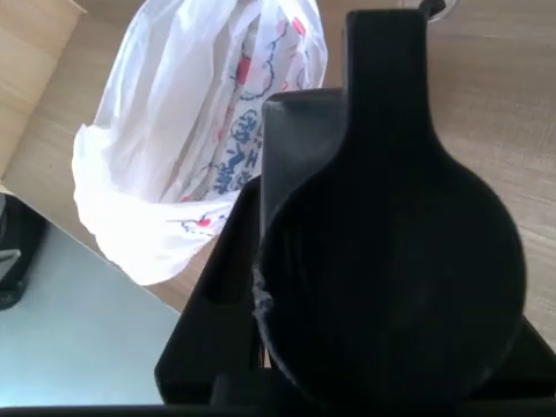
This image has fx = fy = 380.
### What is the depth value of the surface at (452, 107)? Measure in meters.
Approximately 0.333 metres.

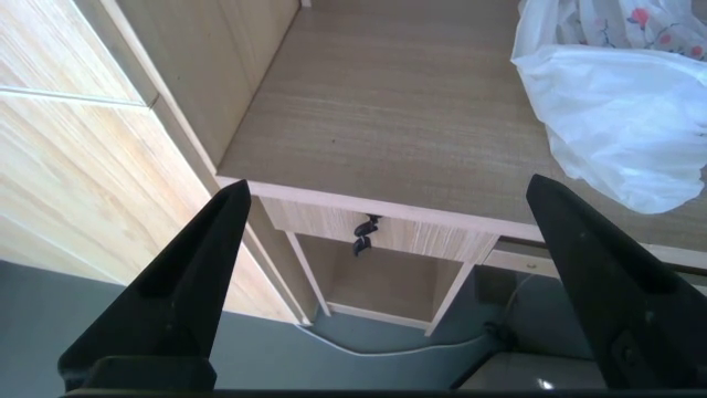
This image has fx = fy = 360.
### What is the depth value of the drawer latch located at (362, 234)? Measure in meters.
Approximately 0.423 metres.

